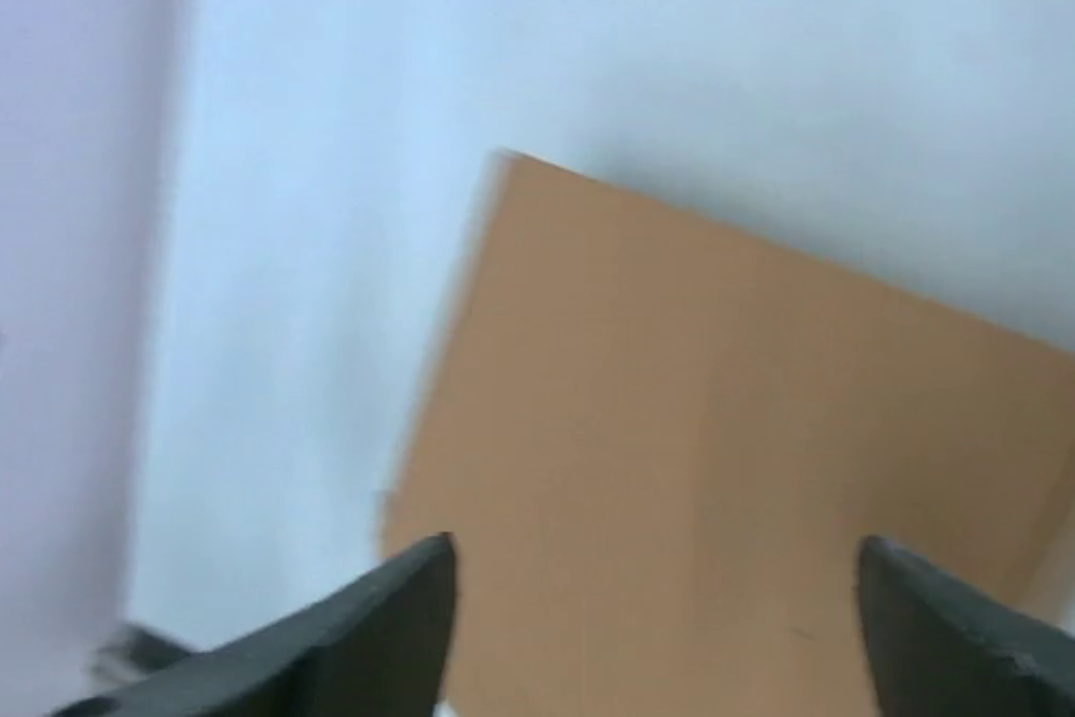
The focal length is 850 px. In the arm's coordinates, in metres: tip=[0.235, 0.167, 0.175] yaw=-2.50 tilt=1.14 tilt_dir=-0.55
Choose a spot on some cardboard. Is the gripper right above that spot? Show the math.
Cardboard: at (675, 420)
Spot straight below the gripper: (963, 553)
Gap right in the image: about -0.070 m
Gap up in the image: about 0.043 m
Image right, in the arm's axes = (cos(yaw), sin(yaw)) = (cos(-2.50), sin(-2.50)) = (-0.801, -0.598)
Image up, in the arm's axes = (-sin(yaw), cos(yaw)) = (0.598, -0.801)
Move = gap right * image right + gap up * image up = -0.070 * (-0.801, -0.598) + 0.043 * (0.598, -0.801) = (0.082, 0.007) m
Target = tip + move = (0.235, 0.167) + (0.082, 0.007) = (0.317, 0.174) m
Length of the move = sqrt(0.082^2 + 0.007^2) = 0.082 m
Lined up (within 0.02 m)? 0.082 >= 0.02, so no
